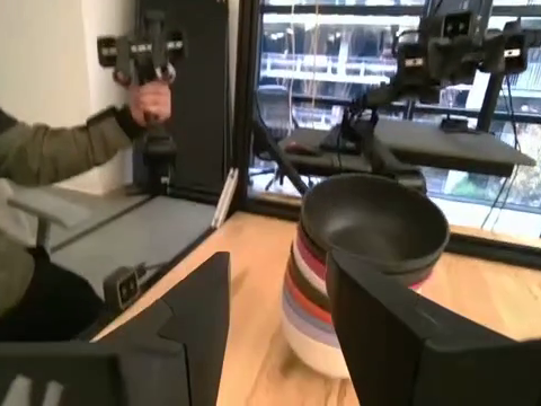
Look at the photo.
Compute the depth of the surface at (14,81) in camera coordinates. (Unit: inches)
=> about 94.7 in
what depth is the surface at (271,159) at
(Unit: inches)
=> about 36.7 in
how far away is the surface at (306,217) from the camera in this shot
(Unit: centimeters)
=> about 38.4 cm
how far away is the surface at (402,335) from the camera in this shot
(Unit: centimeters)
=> about 6.6 cm
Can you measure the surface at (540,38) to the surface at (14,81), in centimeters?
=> about 290.4 cm
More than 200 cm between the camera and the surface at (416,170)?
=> no
